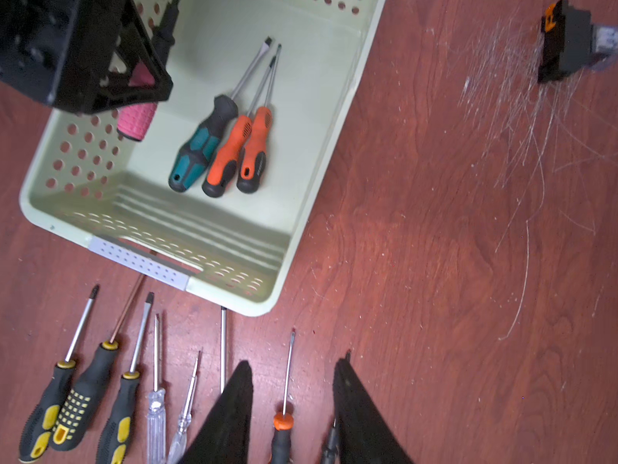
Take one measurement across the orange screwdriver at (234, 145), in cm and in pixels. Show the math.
True size ≈ 15.5 cm
Opposite edges: (210, 196), (275, 60)
Size in pixels = sqrt((275 - 210)^2 + (196 - 60)^2) = 151 px
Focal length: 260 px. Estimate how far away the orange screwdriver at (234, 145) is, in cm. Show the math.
Distance from the camera = focal length * true size / size in pixels = 260 * 15.5 / 151 = 26.7 cm
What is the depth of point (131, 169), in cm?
27.9
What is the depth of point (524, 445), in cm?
25.6
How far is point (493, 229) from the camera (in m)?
0.269
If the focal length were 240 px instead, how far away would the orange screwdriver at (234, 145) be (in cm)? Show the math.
Distance from the camera = focal length * true size / size in pixels = 240 * 15.5 / 151 = 24.6 cm
